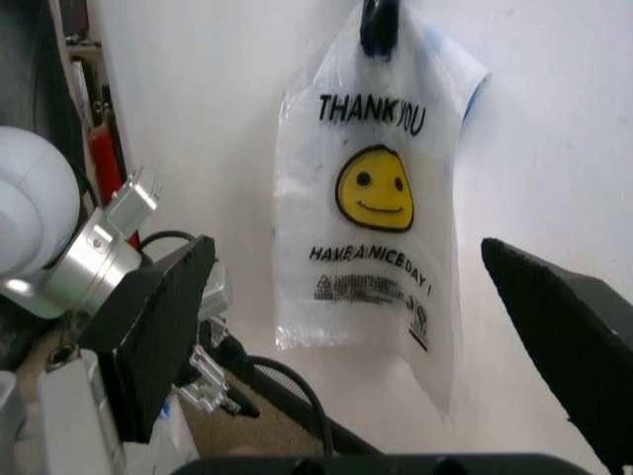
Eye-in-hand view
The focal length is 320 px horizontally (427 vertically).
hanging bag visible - YES
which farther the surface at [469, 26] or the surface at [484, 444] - The surface at [484, 444]
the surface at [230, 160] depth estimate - 62 centimetres
